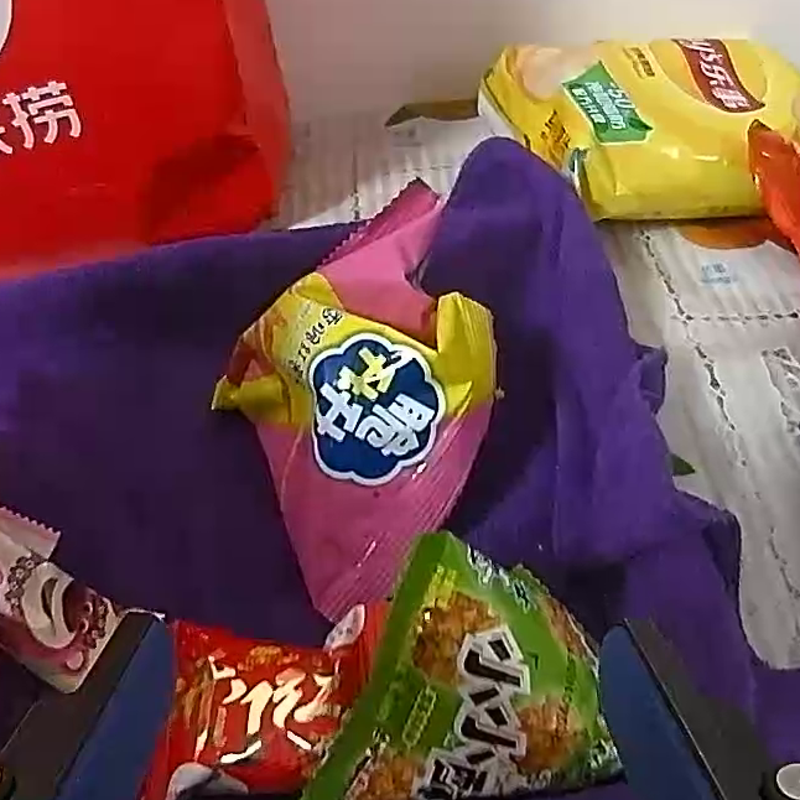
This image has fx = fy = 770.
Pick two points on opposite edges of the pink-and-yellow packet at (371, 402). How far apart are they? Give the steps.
Physical size ≈ 7.6 cm
Endpoints: (264, 456), (494, 342)
Apparent size = √((494 - 264)² + (456 - 342)²) = 257 px
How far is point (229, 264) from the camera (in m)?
0.27
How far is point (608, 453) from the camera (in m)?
0.20
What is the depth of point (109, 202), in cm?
29.7
